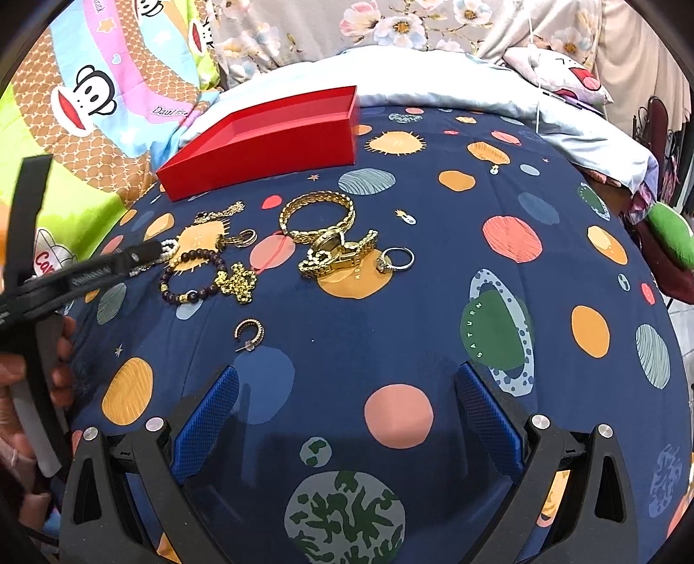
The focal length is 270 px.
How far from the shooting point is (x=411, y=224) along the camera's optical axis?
0.592 feet

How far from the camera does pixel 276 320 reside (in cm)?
14.8

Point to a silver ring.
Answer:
[396, 260]

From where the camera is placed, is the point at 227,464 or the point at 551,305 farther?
the point at 551,305

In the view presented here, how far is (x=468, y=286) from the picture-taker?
143mm

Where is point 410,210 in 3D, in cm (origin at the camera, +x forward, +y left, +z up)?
(19.0, -4.6, 6.0)

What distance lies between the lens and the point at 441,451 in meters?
0.10

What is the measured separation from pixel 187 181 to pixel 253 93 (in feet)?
1.73

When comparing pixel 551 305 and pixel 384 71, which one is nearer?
pixel 551 305

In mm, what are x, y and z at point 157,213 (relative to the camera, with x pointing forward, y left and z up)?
(272, 248, 102)

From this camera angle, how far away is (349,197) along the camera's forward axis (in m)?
0.21

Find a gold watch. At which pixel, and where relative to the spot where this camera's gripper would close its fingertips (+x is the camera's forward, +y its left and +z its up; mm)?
(338, 256), offset (29, 7, 58)

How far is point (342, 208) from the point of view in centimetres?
20.3

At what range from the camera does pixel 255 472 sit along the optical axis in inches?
3.85

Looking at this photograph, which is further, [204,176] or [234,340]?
[204,176]

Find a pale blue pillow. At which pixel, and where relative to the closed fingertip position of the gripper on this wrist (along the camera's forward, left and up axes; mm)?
(433, 74), offset (381, -224, 613)

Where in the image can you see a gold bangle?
(318, 214)

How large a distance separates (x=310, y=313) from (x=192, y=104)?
0.73 m

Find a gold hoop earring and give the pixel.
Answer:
[249,332]

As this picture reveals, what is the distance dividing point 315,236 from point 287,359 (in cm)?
8.7

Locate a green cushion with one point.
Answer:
(672, 234)

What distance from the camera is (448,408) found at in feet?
0.35

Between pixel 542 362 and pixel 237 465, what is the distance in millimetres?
160
